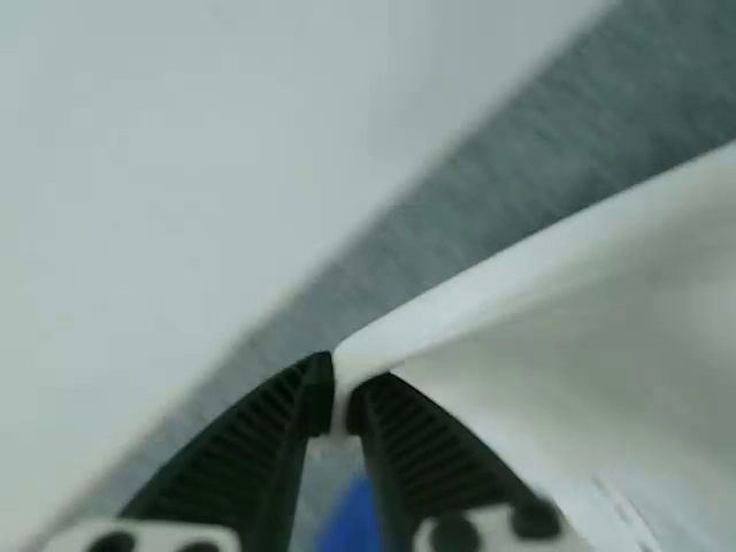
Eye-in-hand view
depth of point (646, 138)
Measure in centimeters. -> 24.8 centimeters
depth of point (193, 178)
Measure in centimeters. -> 27.4 centimeters
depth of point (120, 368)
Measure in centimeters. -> 34.8 centimeters
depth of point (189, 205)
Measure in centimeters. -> 28.4 centimeters
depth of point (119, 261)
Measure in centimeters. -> 29.1 centimeters
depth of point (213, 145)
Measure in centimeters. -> 26.6 centimeters
